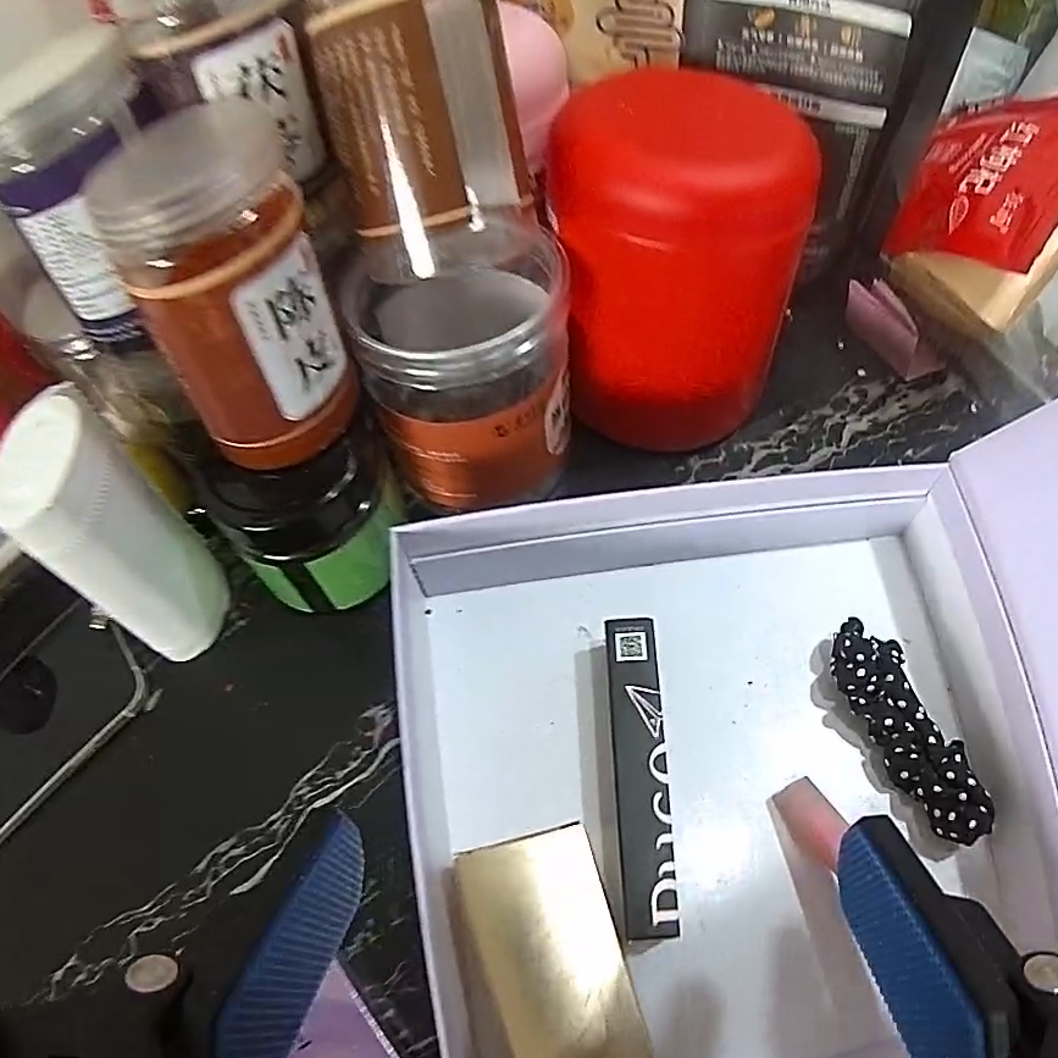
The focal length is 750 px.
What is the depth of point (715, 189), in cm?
21.0
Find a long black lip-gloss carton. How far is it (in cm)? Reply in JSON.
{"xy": [640, 748], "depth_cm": 25.9}
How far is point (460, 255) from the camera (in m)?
0.211
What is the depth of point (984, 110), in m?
0.314
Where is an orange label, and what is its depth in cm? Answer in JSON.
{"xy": [504, 455], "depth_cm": 28.4}
